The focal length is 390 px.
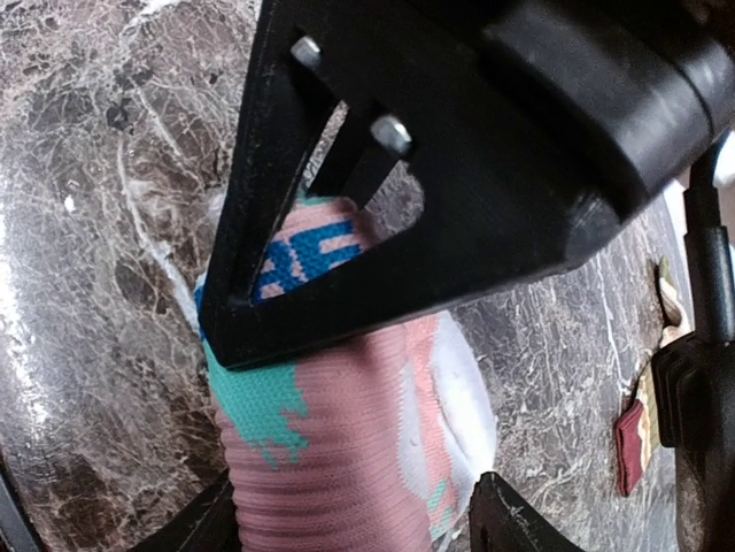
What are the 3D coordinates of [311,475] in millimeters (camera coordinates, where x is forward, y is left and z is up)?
(72, 9, -40)

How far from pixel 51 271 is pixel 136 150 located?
4.1 cm

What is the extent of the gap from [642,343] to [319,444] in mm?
320

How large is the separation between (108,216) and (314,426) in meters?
0.076

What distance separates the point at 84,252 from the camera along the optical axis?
0.283ft

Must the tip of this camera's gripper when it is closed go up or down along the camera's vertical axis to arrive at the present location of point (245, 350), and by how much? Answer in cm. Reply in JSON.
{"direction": "up", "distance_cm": 3.8}

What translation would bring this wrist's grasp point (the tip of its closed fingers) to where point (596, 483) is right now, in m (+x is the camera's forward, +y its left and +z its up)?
(0.121, -0.168, -0.094)

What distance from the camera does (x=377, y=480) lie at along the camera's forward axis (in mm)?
76

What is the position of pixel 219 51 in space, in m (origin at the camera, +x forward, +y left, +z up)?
(0.110, 0.045, 0.074)

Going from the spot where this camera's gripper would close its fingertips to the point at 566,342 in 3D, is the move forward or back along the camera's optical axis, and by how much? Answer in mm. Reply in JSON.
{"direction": "forward", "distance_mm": 103}

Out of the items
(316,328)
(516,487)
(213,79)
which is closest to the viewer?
(316,328)

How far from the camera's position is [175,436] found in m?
0.094

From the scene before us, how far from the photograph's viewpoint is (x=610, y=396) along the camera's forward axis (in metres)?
0.228

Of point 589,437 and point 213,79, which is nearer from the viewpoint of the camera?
point 213,79

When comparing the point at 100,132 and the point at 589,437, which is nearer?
the point at 100,132

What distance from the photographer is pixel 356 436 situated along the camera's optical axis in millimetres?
74

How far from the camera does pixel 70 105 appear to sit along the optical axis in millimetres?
85

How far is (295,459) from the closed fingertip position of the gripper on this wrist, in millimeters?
29

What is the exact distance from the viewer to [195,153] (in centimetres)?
10.5

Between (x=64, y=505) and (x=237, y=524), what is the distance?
0.172 ft

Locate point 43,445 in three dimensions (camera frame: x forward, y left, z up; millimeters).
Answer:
(74, 83, -45)

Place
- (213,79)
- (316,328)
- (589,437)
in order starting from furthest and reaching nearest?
(589,437) > (213,79) > (316,328)

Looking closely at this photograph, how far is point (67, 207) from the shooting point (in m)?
0.084

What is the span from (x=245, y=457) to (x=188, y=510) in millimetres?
19

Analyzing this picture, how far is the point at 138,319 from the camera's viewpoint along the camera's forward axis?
0.093 meters

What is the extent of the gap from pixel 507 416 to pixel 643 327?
8.29 inches

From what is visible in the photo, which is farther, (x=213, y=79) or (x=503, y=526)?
(x=213, y=79)
